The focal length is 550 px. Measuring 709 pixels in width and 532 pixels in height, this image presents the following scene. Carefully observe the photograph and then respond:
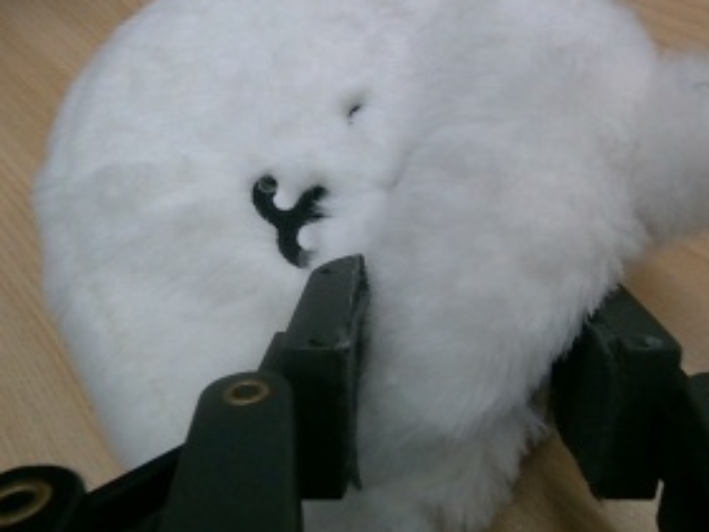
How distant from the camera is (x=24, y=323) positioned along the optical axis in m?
0.14

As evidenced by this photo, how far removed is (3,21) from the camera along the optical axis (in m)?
0.21

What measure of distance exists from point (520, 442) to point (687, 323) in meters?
0.05

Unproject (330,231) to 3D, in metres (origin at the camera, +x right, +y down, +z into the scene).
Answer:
(-0.004, -0.006, 0.104)

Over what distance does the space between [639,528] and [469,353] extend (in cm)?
4.6

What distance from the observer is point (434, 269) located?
0.275 feet

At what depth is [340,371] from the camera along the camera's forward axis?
69 millimetres

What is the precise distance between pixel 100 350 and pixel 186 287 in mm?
18

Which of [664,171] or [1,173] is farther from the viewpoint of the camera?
[1,173]

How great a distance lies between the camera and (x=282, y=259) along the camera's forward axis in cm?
10.4

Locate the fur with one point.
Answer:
[381, 122]

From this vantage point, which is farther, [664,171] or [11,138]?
[11,138]

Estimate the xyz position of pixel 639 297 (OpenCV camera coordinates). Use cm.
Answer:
(5.9, 0.7, 10.7)

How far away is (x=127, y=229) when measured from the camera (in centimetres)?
11.2

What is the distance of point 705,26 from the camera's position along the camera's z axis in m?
0.14

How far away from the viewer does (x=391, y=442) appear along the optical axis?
0.258 ft

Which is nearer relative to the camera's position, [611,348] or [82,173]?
[611,348]
